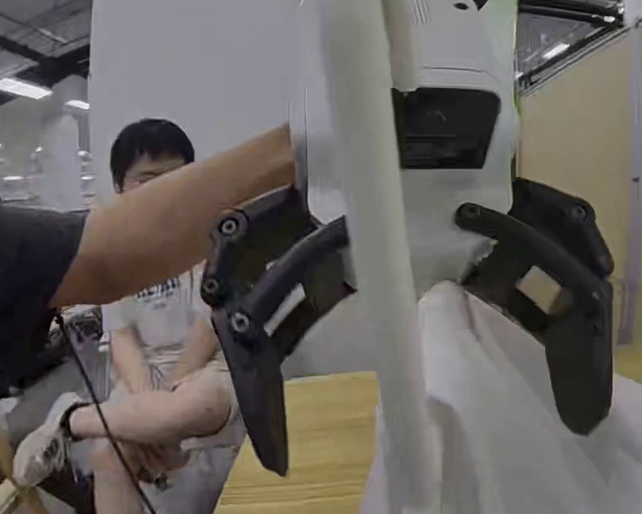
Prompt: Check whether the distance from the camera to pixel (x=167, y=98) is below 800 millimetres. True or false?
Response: false

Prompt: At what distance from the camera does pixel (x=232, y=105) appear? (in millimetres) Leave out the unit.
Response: 1614

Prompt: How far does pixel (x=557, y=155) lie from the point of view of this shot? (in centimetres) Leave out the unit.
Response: 140

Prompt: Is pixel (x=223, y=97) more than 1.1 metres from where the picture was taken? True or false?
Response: true

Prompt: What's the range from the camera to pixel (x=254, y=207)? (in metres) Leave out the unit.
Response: 0.18

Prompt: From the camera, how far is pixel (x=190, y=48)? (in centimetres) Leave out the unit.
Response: 159

